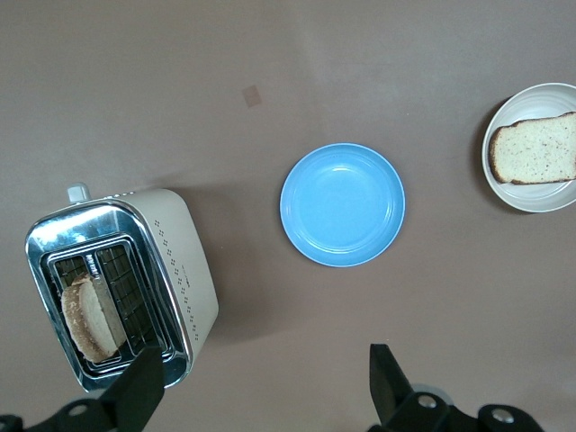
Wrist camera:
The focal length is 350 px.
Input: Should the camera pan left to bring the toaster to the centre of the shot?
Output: yes
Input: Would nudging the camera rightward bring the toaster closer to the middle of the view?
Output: no
